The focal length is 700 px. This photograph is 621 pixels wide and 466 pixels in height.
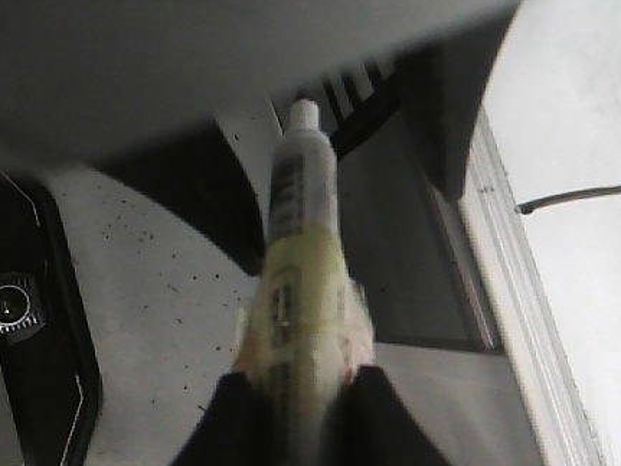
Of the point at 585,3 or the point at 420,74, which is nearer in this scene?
the point at 420,74

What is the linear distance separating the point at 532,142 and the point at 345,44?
20.7 cm

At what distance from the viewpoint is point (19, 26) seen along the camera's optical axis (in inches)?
2.18

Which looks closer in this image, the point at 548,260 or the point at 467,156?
the point at 467,156

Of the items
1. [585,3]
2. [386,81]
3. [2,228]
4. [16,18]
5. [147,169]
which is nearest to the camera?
[16,18]

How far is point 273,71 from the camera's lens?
0.065 metres

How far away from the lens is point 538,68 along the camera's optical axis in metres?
0.250

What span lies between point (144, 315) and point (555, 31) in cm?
87.9

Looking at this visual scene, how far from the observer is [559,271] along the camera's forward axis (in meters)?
0.255

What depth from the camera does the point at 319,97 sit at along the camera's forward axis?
0.516 m

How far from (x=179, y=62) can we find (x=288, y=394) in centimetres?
6.0

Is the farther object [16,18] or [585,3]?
[585,3]

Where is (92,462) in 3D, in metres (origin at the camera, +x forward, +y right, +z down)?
(1.002, -0.310, 0.326)

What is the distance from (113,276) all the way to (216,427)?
38.75 inches

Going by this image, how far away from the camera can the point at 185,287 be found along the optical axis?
3.461ft

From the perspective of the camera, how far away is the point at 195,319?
1.053 m

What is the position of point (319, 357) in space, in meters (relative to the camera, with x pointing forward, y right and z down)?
(0.111, 0.001, 0.020)

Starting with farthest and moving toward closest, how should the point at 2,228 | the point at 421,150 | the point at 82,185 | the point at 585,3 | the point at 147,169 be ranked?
the point at 82,185 → the point at 2,228 → the point at 585,3 → the point at 421,150 → the point at 147,169

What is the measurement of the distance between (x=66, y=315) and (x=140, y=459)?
245mm

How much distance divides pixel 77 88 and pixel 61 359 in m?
0.904

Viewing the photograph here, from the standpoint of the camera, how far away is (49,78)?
0.198ft

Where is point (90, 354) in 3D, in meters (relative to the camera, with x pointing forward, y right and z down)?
(0.972, -0.305, 0.168)

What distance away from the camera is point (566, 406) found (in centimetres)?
25.8
